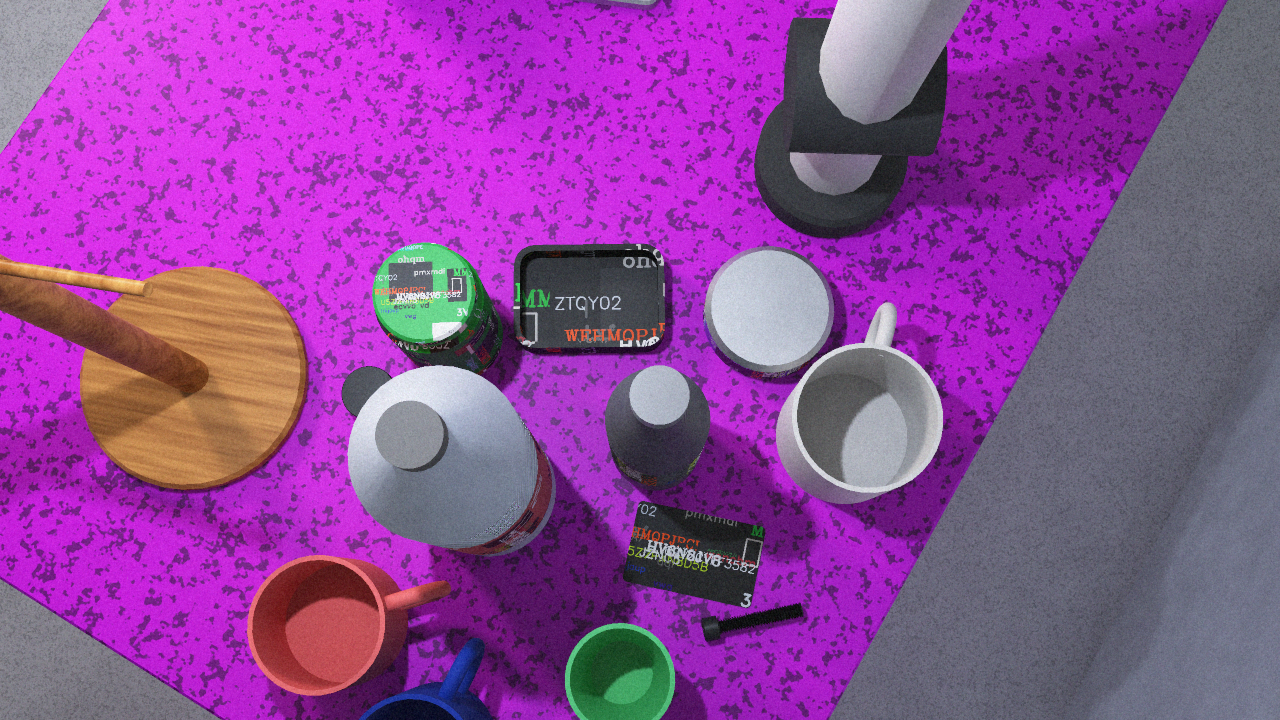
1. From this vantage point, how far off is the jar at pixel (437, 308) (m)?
~0.773 m.
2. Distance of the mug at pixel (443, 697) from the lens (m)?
~0.780 m.
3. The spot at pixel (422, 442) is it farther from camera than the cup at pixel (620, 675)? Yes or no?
No.
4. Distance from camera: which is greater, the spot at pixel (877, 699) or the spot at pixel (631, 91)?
The spot at pixel (877, 699).
